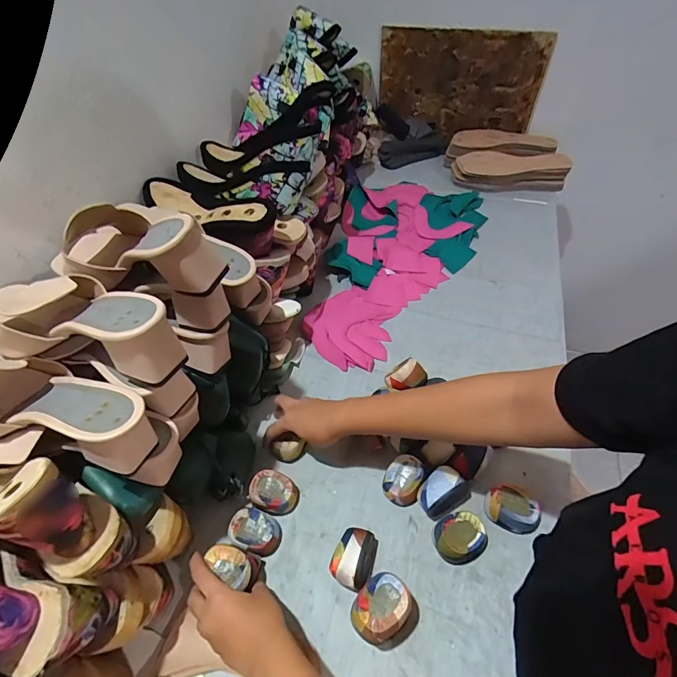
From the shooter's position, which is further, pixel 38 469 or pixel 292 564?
pixel 292 564

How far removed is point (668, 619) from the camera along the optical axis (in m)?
0.19

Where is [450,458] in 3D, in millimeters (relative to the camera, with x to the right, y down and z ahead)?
(148, 159, 527)

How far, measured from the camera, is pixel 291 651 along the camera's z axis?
1.175ft

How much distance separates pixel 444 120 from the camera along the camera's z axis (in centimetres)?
95.5

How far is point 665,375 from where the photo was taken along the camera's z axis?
238 mm

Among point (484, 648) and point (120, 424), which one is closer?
point (120, 424)

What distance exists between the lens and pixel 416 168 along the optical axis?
982mm

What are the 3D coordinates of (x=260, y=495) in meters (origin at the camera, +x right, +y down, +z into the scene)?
(-0.102, 0.204, 0.517)

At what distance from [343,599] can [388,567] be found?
0.06m

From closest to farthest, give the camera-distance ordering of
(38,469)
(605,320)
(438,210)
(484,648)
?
(38,469), (484,648), (438,210), (605,320)

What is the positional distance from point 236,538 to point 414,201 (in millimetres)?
744

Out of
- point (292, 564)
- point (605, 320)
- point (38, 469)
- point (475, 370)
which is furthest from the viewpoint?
point (605, 320)

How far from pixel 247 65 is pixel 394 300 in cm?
51.5

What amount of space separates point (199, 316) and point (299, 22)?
64.0 cm

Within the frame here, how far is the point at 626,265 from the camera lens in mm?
1195

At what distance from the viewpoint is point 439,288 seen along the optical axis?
0.75 m

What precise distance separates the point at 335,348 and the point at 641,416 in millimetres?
464

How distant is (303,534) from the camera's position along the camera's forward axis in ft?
1.70

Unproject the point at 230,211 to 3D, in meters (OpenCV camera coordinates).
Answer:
(-0.151, -0.178, 0.556)

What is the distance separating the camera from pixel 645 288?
125.8 cm

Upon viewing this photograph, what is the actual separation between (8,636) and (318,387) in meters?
0.43

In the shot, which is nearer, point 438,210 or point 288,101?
point 288,101
